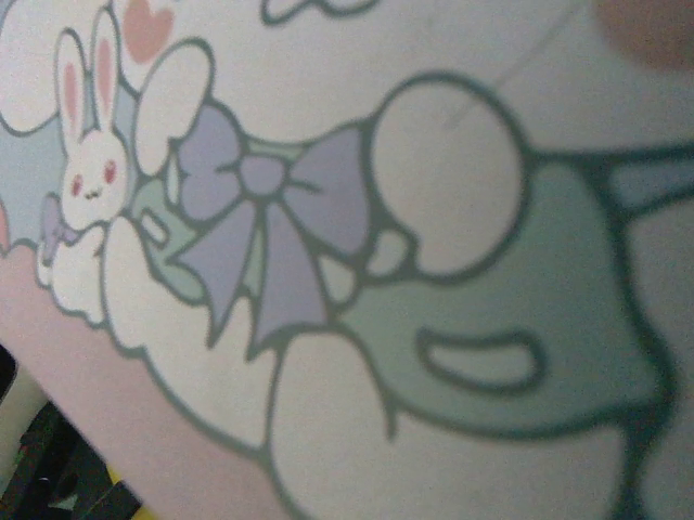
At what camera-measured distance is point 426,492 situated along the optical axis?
59 millimetres
